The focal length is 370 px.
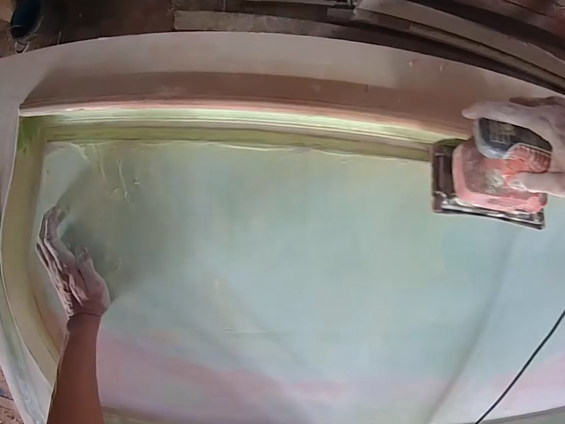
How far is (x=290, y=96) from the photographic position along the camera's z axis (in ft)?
1.47

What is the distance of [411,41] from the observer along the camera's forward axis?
1053 mm

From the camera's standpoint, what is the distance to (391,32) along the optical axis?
104.7 centimetres

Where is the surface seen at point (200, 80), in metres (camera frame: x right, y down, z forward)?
(-0.111, -0.168, 0.446)

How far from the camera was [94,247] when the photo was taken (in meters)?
0.51

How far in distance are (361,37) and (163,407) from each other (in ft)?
3.71

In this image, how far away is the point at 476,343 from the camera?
1.668 feet

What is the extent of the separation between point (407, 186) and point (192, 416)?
1.670 ft

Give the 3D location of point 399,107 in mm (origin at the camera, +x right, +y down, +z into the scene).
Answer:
(145, -137, 443)

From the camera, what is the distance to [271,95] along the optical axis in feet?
1.48

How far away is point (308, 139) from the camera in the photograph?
0.47 m

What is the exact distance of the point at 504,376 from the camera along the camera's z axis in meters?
0.52

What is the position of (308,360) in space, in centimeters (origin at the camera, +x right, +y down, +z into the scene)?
(3.3, 22.3, 52.4)

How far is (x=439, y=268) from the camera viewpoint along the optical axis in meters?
0.49
